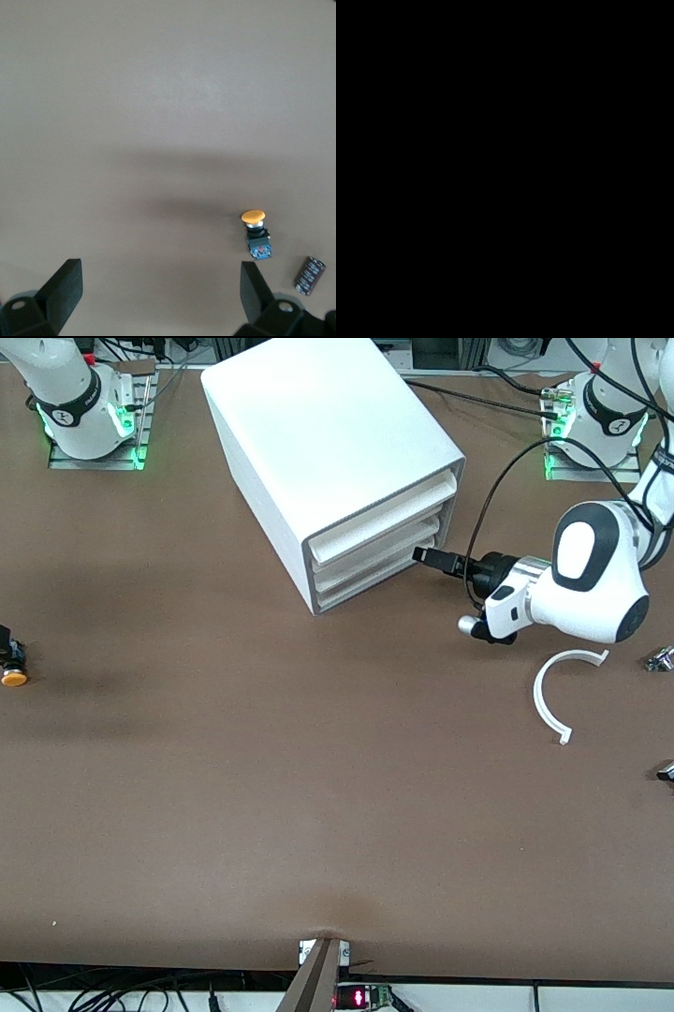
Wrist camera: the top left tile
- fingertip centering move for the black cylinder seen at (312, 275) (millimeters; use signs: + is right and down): (237, 157)
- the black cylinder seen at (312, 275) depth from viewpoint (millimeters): 462
